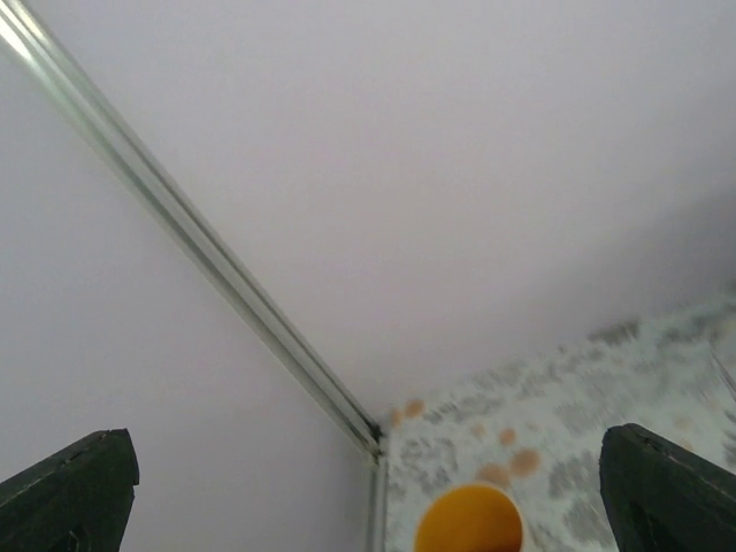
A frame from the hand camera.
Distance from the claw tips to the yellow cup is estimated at 35.2 cm.
